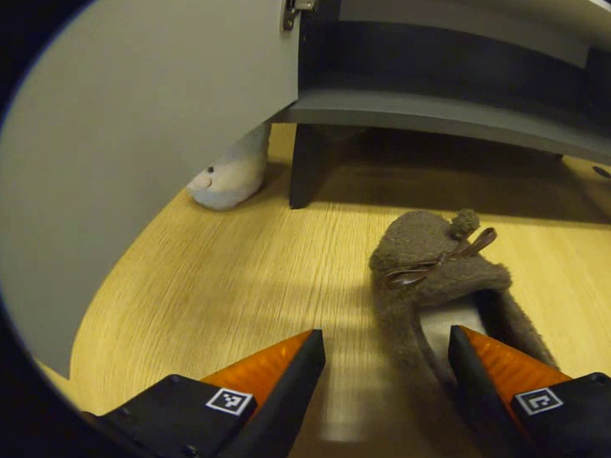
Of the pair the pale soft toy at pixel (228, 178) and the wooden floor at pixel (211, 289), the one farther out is the pale soft toy.
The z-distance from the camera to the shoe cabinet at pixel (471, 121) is 200 millimeters.
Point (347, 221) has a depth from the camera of 302 millimeters.
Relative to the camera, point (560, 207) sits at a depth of 262 millimeters.
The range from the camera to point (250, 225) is 316 millimeters.
